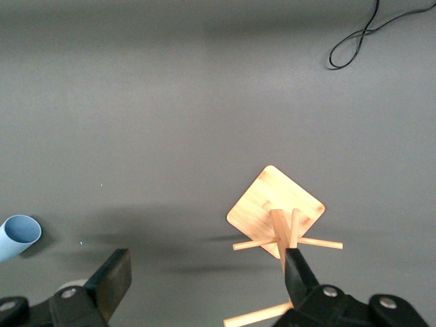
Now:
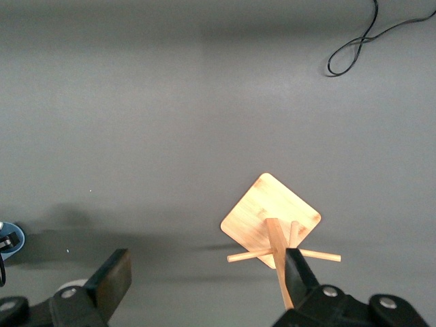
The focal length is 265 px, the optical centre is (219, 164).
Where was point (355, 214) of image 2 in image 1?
[359, 204]
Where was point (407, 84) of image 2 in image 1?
[409, 75]
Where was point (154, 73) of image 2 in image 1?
[160, 71]
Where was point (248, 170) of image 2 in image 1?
[252, 163]
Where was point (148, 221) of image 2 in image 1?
[156, 213]
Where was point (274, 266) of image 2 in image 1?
[278, 256]
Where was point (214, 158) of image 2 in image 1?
[219, 151]
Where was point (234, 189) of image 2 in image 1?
[239, 182]
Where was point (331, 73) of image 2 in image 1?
[333, 66]
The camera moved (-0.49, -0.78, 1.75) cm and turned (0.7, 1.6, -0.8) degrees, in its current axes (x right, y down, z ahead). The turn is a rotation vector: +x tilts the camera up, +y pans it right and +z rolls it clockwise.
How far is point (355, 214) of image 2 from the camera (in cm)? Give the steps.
Same point in image 1: (359, 204)
Lens distortion: small
With the camera's turn undone = (359, 204) rotated by (-0.7, -1.6, 0.8) degrees = (349, 209)
Parallax in x = 349 − 355 = -6 px, too small to triangulate
Depth by eye ≈ 57.0 cm
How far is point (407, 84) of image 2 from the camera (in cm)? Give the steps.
Same point in image 1: (409, 75)
Lens distortion: small
With the camera's turn undone = (409, 75) rotated by (-0.7, -1.6, 0.8) degrees = (398, 83)
Parallax in x = 398 − 407 = -9 px, too small to triangulate
Depth by eye ≈ 53.1 cm
